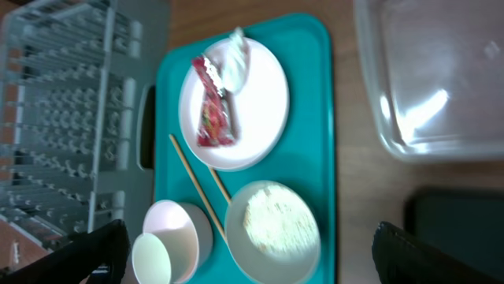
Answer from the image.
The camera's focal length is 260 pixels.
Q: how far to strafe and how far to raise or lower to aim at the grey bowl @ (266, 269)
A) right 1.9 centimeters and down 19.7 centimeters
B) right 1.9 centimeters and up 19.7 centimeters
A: A
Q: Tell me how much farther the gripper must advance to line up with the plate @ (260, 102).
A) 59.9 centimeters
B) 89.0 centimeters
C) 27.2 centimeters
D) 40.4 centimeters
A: C
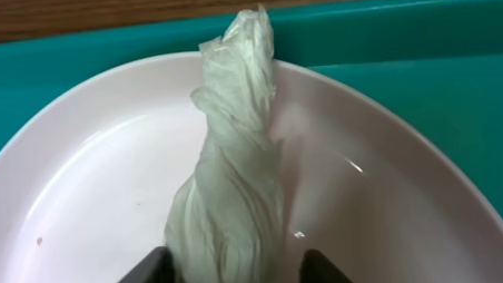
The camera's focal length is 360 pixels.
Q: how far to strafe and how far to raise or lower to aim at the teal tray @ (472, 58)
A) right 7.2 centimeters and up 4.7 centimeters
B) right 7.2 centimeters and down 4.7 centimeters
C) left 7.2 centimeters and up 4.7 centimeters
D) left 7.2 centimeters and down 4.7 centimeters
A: A
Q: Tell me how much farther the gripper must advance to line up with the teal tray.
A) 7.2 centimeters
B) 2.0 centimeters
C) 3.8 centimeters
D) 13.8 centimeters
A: C
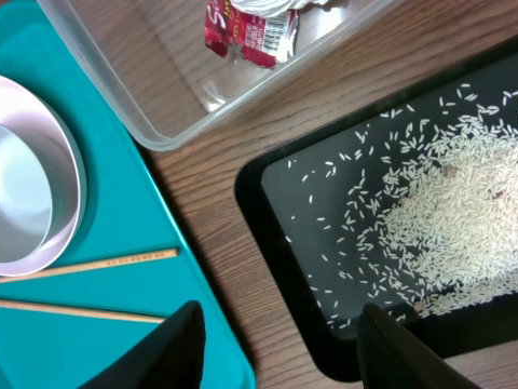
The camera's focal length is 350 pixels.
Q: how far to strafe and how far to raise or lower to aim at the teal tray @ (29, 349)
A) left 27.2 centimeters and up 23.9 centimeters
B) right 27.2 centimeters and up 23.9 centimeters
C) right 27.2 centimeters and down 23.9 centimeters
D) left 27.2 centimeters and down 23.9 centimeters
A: D
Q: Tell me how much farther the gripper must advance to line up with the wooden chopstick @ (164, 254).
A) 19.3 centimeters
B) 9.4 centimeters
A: A
